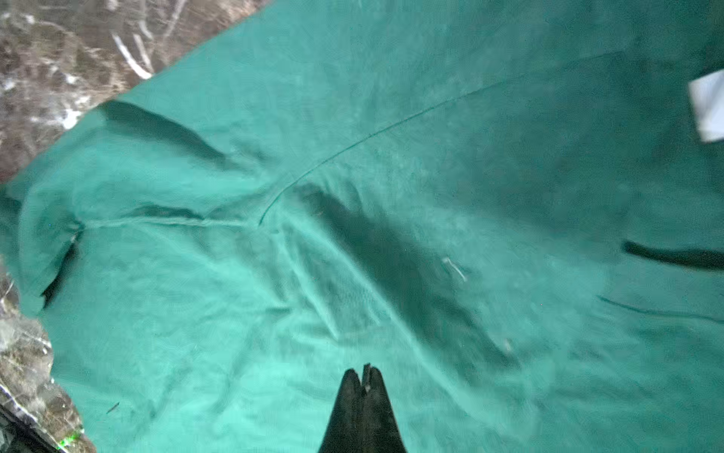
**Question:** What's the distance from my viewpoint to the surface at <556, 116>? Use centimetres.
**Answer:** 12.7 centimetres

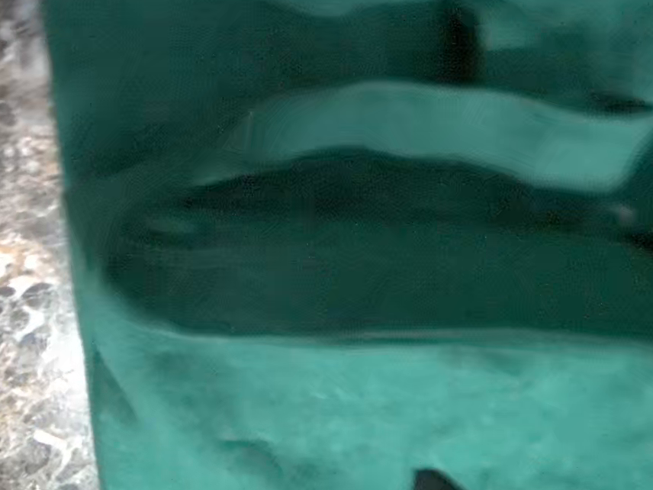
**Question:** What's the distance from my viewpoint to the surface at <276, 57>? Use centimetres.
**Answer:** 13.1 centimetres

